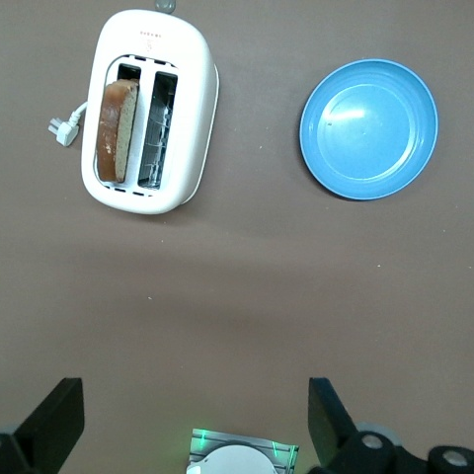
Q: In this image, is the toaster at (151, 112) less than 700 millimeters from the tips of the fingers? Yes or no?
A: yes
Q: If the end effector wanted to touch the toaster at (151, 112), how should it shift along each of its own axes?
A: 69 millimeters left, 184 millimeters up, 286 millimeters forward
